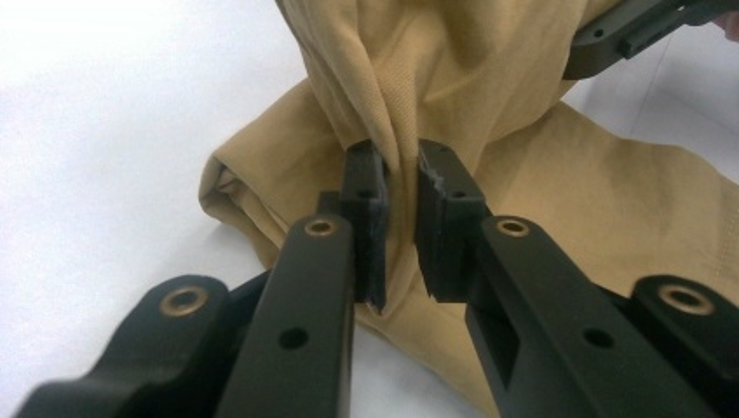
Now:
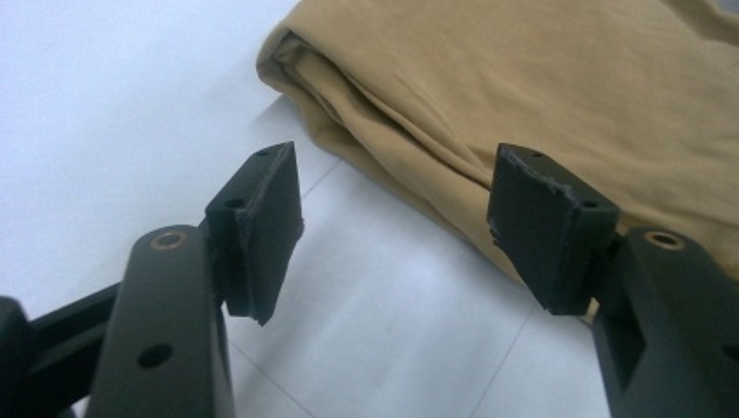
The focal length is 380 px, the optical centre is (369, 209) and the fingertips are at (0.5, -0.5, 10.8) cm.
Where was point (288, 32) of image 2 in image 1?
[221, 164]
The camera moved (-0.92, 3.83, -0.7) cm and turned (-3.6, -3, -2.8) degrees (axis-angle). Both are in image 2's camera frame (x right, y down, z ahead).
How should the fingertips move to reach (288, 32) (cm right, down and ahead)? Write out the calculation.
Match in image 1: (221, 164)
Lens distortion: small
Without the rotation = (221, 164) rotated by (3.6, 3, 2.8) degrees = (245, 134)
Shift in y = 134 − 32 = 102 px
Pixels from centre = 134 − 209 = -75 px
Depth = (focal length × move down − pixels from centre × move ahead) / shift = (380 × 3.83 − (-75) × (-0.7)) / 102 = (1455.4 − 52.5) / 102 = 1402.9 / 102 = 13.8 cm
Right of the camera = (x − centre x) × depth / focal length = (288 − 369) × 13.8 / 380 = -2.9 cm
Down from the camera = (y − centre y) × depth / focal length = (32 − 209) × 13.8 / 380 = -6.4 cm
Offset = (right, down, depth) − fingertips = (-2.9, -6.4, 13.8) − (0.5, -0.5, 10.8) = (-3.4, -5.9, 3.0) cm
Is that point where the fingertips would close? no
